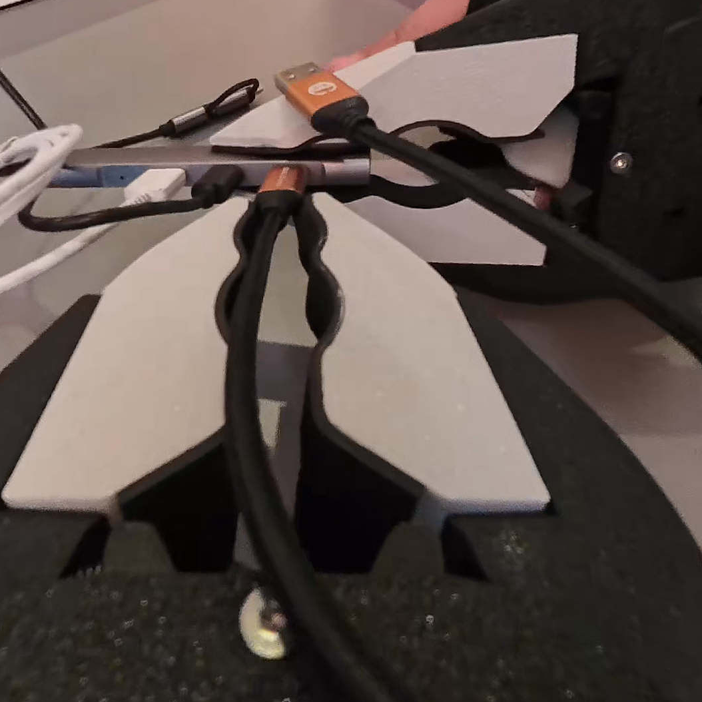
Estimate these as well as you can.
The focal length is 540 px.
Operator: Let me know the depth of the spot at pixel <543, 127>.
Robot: 159 mm
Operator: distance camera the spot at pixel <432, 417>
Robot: 78 mm
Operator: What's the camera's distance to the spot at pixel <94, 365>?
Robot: 78 mm
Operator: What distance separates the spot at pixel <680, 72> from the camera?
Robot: 137 mm
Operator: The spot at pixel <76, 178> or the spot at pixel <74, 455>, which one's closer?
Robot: the spot at pixel <74, 455>
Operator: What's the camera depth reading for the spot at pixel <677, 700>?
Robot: 59 mm
